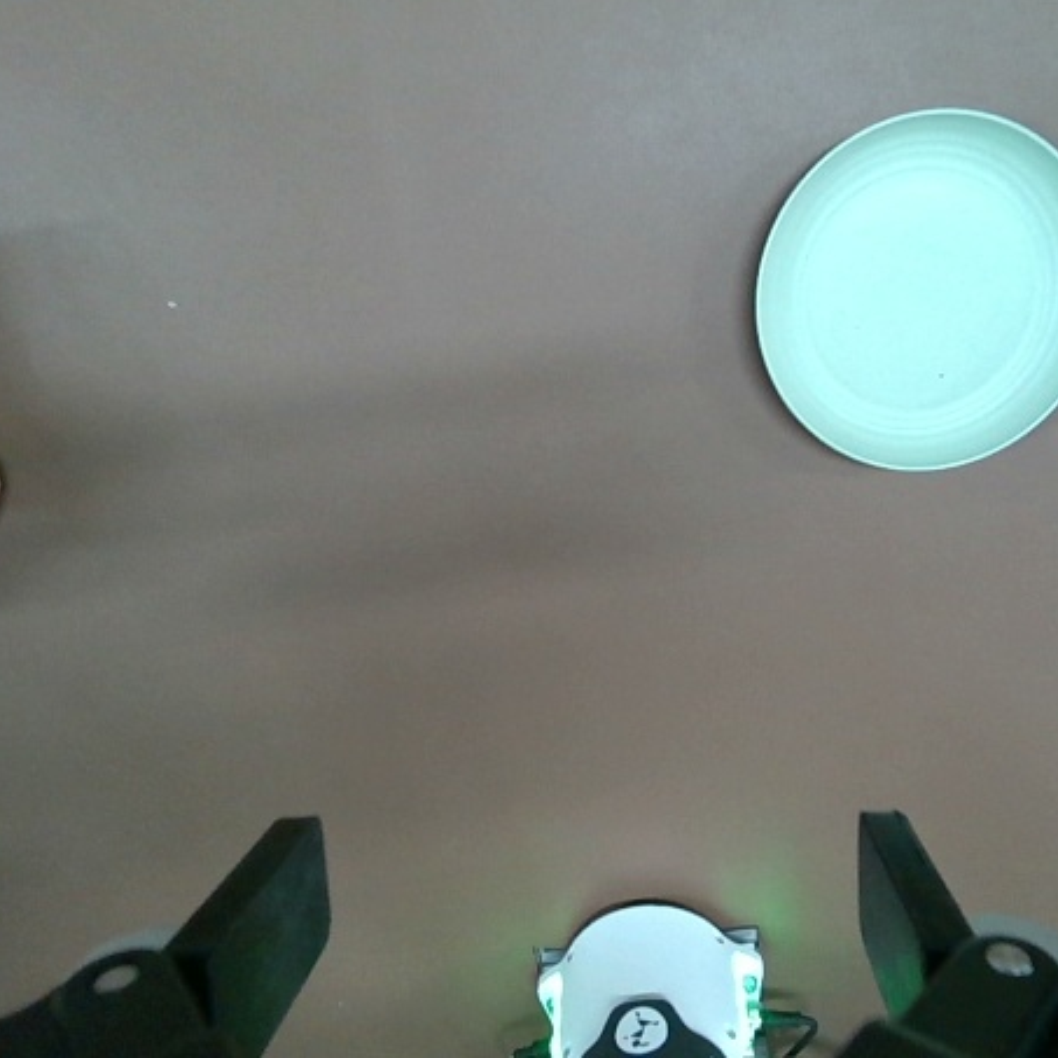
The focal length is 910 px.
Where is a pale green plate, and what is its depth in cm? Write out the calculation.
Position in the image: (935, 262)
Endpoints: (933, 110), (933, 468)
Apparent size = 468 - 110 = 358 px
True size: about 22.5 cm
Depth = focal length * true size / apparent size = 910 * 22.5 / 358 = 57.2 cm
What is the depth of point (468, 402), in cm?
60.7
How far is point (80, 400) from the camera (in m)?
0.60
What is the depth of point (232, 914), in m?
0.12
